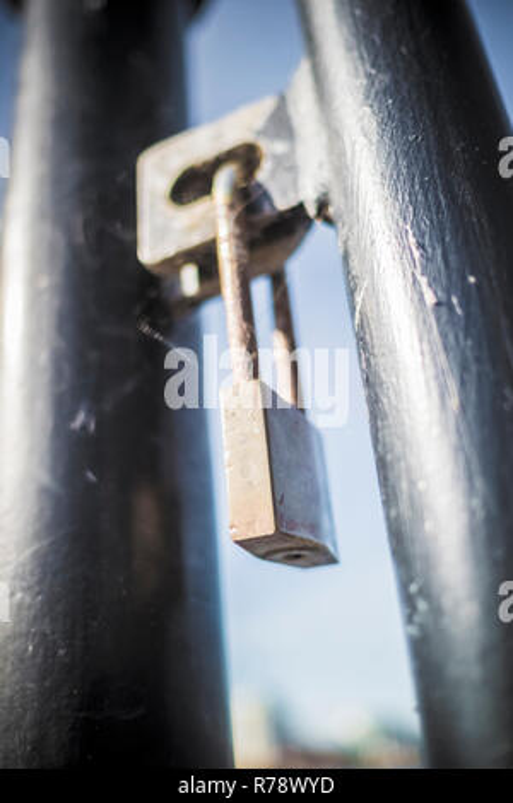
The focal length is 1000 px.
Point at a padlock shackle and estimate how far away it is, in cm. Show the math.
Pixel: (235, 272)
Edge pixels: (224, 164), (245, 380)
Size in the image = sqrt((245 - 224)^2 + (380 - 164)^2) = 217 px
Actual size: about 5.7 cm
Depth = focal length * actual size / size in the image = 1000 * 5.7 / 217 = 26.3 cm
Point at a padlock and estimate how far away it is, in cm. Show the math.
Pixel: (267, 416)
Edge pixels: (223, 166), (291, 562)
Size in the image = sqrt((291 - 223)^2 + (562 - 166)^2) = 402 px
Actual size: about 9.7 cm
Depth = focal length * actual size / size in the image = 1000 * 9.7 / 402 = 24.1 cm
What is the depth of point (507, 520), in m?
0.189
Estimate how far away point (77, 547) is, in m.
0.264
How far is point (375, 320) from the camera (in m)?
0.218
